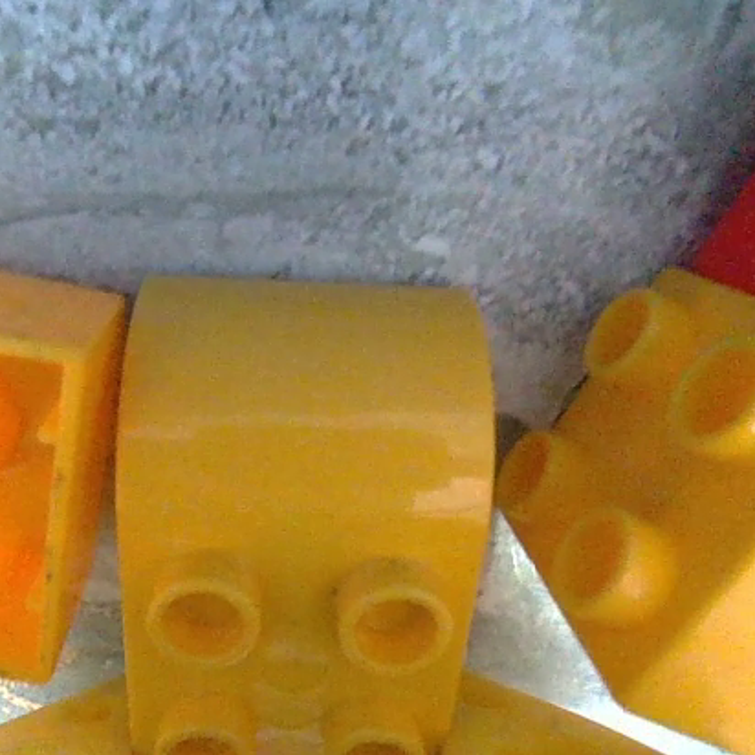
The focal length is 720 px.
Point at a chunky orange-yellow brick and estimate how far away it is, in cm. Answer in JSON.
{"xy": [684, 512], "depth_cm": 5.5}
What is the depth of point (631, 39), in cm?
6.4
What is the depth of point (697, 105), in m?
0.066
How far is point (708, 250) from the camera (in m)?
0.067
